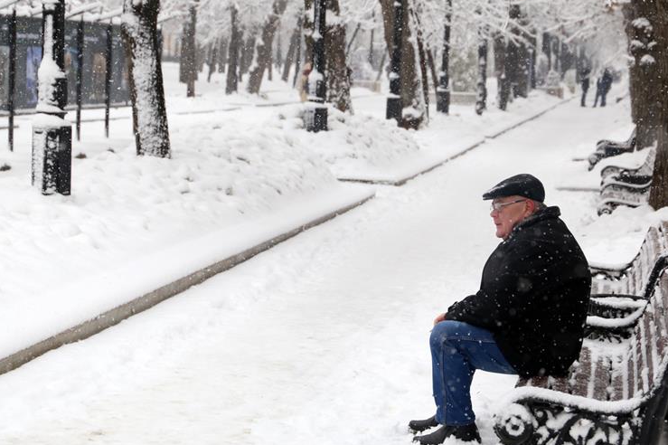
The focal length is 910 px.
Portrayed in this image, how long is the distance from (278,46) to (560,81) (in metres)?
21.6

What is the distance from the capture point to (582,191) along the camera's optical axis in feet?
55.9

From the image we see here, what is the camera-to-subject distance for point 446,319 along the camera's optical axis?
4.99 meters

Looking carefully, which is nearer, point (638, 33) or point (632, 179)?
point (632, 179)

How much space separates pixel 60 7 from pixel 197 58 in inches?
2625

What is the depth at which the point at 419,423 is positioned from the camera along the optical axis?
5.33 m

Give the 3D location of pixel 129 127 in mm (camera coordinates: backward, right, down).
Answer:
(-25597, -5753, -2686)

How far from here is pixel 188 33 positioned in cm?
4796

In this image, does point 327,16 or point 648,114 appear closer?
point 648,114

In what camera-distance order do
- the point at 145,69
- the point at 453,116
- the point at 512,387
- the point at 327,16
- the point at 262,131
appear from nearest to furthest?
the point at 512,387, the point at 145,69, the point at 262,131, the point at 327,16, the point at 453,116

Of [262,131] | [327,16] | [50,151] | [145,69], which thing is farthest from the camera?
[327,16]

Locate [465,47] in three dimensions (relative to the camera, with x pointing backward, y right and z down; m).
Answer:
(-43.53, 6.24, -8.33)

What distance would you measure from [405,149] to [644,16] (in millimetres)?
6203

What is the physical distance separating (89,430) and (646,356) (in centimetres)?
315

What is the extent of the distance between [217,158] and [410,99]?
15147mm

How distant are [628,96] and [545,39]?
20.5 meters

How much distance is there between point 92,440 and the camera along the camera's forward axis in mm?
5197

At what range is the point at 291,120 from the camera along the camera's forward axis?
19623mm

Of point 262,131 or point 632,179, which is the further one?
point 262,131

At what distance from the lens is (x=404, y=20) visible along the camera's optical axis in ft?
81.6

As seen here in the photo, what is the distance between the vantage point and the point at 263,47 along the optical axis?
45455 millimetres

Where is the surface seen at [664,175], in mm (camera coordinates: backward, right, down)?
(-10885, 3919, -563)

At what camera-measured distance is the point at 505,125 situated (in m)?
34.7
